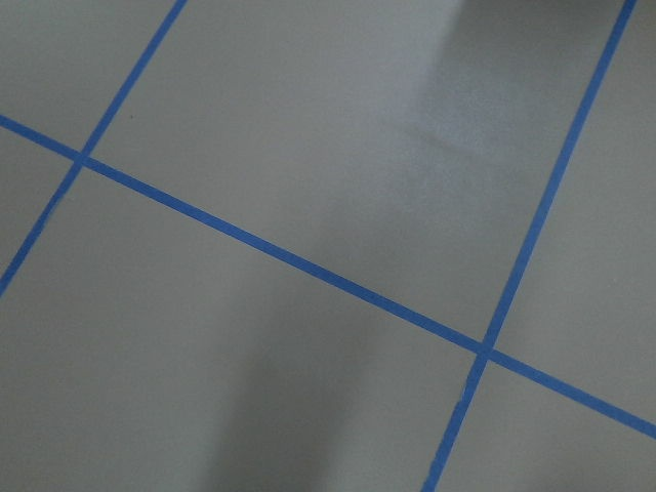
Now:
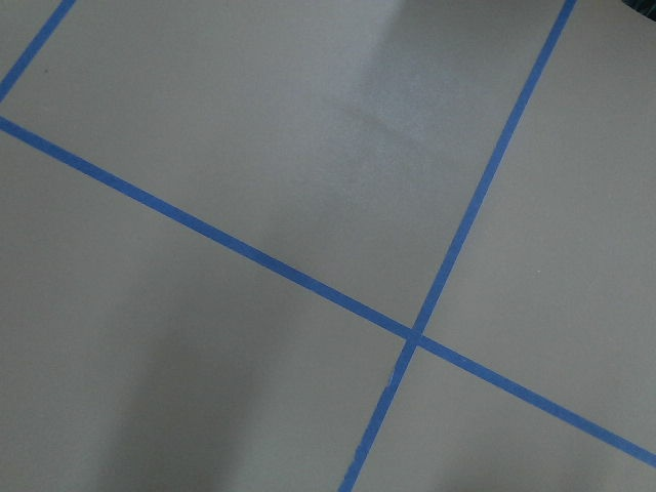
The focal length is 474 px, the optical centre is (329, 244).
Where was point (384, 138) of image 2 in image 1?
[444, 155]
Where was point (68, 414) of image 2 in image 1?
[159, 427]
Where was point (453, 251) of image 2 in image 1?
[521, 262]
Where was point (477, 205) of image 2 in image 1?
[543, 215]
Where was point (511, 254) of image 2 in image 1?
[583, 263]
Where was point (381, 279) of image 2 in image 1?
[448, 293]
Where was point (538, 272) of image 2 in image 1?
[614, 280]
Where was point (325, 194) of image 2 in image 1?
[387, 212]
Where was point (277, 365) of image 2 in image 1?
[348, 380]
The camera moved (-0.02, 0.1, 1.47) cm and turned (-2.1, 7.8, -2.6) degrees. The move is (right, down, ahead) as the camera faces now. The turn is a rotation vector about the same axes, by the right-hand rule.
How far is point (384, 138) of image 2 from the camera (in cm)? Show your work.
Same point in image 1: (444, 155)
Lens distortion: small
Corrected for the turn = (444, 155) rotated by (2.1, -7.8, 2.6) degrees = (382, 143)
Parallax in y = 143 - 138 = 5 px, too small to triangulate
Depth by eye ≈ 42.7 cm
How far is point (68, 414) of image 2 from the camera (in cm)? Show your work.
Same point in image 1: (159, 427)
Lens distortion: small
Corrected for the turn = (159, 427) rotated by (2.1, -7.8, 2.6) degrees = (77, 408)
Parallax in x = 77 - 68 = 9 px, too small to triangulate
Depth by eye ≈ 35.9 cm
